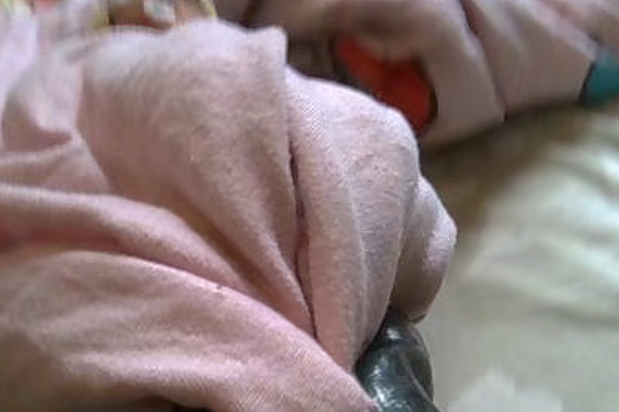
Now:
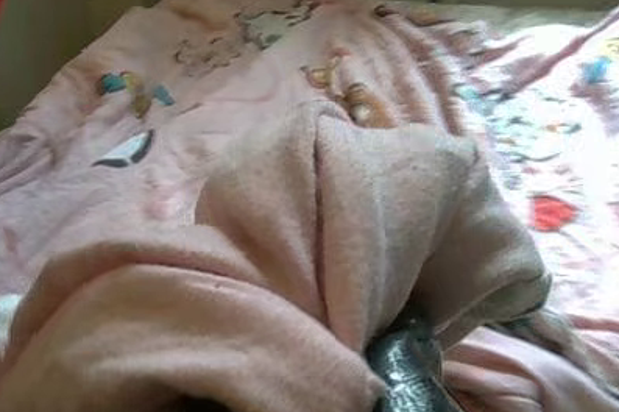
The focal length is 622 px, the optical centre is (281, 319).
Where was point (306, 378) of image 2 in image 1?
moved
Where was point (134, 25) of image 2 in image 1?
out of view
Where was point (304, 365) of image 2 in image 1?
moved
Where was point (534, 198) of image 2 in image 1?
out of view
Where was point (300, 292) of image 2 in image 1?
moved
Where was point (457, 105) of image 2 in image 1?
out of view
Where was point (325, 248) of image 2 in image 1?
moved
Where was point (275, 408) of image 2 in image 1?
moved
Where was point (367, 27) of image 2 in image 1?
out of view
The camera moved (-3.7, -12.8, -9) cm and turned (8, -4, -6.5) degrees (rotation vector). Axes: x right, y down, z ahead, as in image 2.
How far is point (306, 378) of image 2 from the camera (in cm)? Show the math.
Same point in image 1: it moved, so can't triangulate
Estimated depth ≈ 6.0 cm
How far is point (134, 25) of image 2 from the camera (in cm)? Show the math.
Same point in image 1: out of view, so can't triangulate
Estimated depth ≈ 93.3 cm
